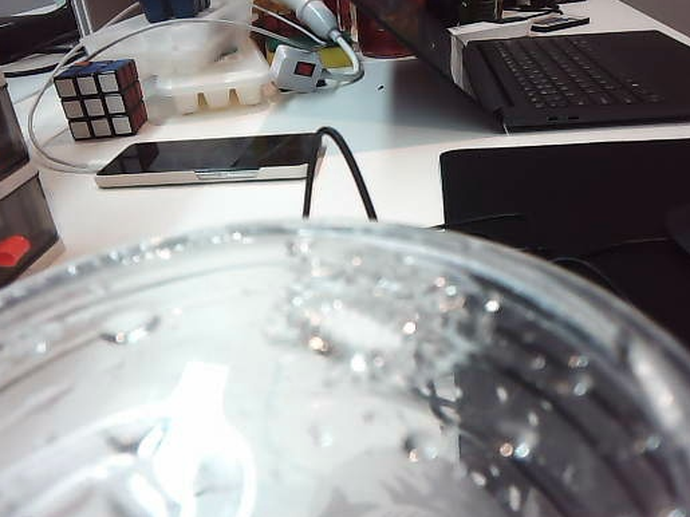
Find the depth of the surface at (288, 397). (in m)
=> 0.257 m
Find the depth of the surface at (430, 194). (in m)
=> 0.399 m
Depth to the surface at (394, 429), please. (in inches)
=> 9.1 in
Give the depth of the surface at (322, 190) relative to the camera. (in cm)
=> 42.2 cm
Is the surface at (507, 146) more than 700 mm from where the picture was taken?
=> no
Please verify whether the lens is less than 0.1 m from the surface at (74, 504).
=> no
